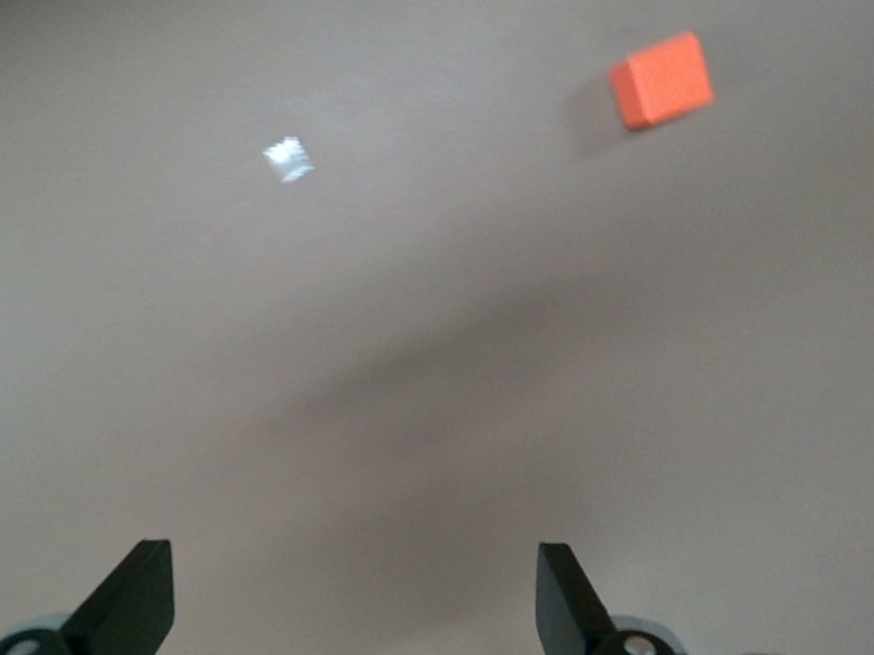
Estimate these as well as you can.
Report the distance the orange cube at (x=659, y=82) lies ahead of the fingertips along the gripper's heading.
30.5 cm
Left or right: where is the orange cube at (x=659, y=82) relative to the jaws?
right
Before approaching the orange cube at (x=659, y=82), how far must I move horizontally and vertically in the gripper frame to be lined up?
right: 20.2 cm and up: 21.1 cm
